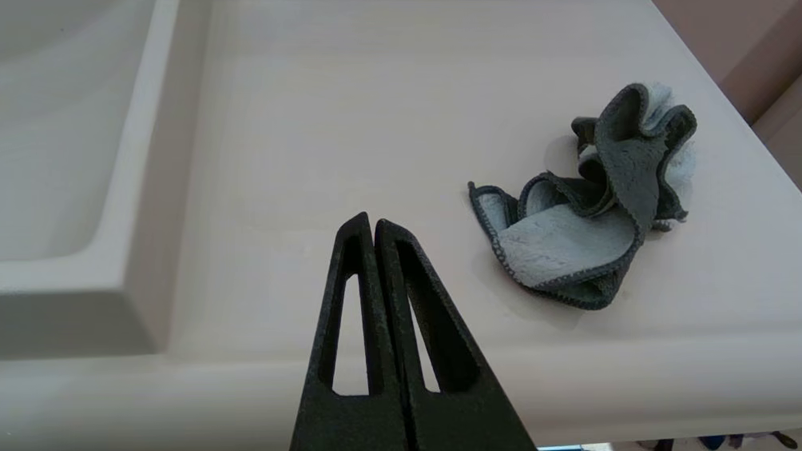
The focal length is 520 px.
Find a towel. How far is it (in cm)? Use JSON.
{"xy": [566, 231], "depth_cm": 25.8}
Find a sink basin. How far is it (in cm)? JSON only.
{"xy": [5, 199], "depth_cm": 34.2}
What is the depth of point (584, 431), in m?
0.26
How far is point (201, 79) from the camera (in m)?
0.36
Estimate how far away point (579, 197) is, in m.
0.27
